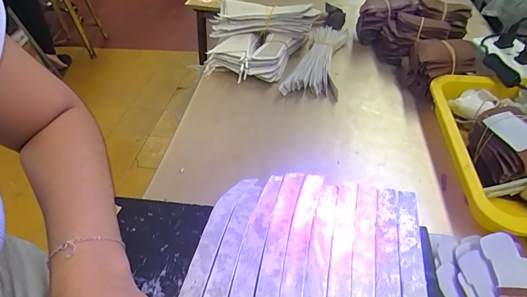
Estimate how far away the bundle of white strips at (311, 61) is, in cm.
58.7
